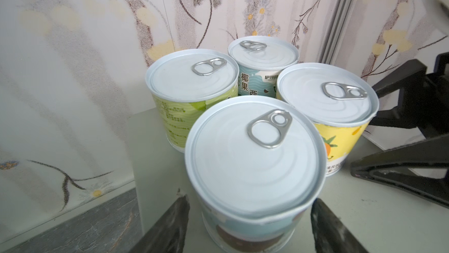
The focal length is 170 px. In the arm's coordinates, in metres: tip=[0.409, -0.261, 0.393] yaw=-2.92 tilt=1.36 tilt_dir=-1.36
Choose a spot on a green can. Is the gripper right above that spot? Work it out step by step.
Green can: pixel (192, 88)
Going straight down, the gripper lands at: (248, 205)
Error right in the image ≈ -0.044 m
Error up in the image ≈ 0.069 m
Image right, in the arm's axes = (cos(yaw), sin(yaw)) = (cos(-2.92), sin(-2.92)) = (-0.976, -0.220)
Image up, in the arm's axes = (-sin(yaw), cos(yaw)) = (0.220, -0.976)
Move = error right × image right + error up × image up = -0.044 × (-0.976, -0.220) + 0.069 × (0.220, -0.976) = (0.058, -0.058) m
New position = tip + move = (0.409, -0.261) + (0.058, -0.058) = (0.467, -0.319) m
Length of the move = √(0.058² + (-0.058)²) = 0.082 m
Lined up (within 0.02 m)? 0.082 ≥ 0.02, so no
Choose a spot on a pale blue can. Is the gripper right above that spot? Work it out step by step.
Pale blue can: pixel (253, 167)
Going straight down, the gripper lands at: (248, 205)
Error right in the image ≈ 0.002 m
Error up in the image ≈ 0.010 m
Image right, in the arm's axes = (cos(yaw), sin(yaw)) = (cos(-2.92), sin(-2.92)) = (-0.976, -0.220)
Image up, in the arm's axes = (-sin(yaw), cos(yaw)) = (0.220, -0.976)
Move = error right × image right + error up × image up = 0.002 × (-0.976, -0.220) + 0.010 × (0.220, -0.976) = (0.000, -0.010) m
New position = tip + move = (0.409, -0.261) + (0.000, -0.010) = (0.409, -0.271) m
Length of the move = √(0.000² + (-0.010)²) = 0.010 m
Lined up (within 0.02 m)? 0.010 < 0.02, so yes
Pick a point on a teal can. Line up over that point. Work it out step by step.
Teal can: pixel (261, 61)
Going straight down, the gripper lands at: (248, 205)
Error right in the image ≈ 0.012 m
Error up in the image ≈ 0.113 m
Image right, in the arm's axes = (cos(yaw), sin(yaw)) = (cos(-2.92), sin(-2.92)) = (-0.976, -0.220)
Image up, in the arm's axes = (-sin(yaw), cos(yaw)) = (0.220, -0.976)
Move = error right × image right + error up × image up = 0.012 × (-0.976, -0.220) + 0.113 × (0.220, -0.976) = (0.013, -0.113) m
New position = tip + move = (0.409, -0.261) + (0.013, -0.113) = (0.422, -0.374) m
Length of the move = √(0.013² + (-0.113)²) = 0.114 m
Lined up to begin with (within 0.02 m)? 0.114 ≥ 0.02, so no
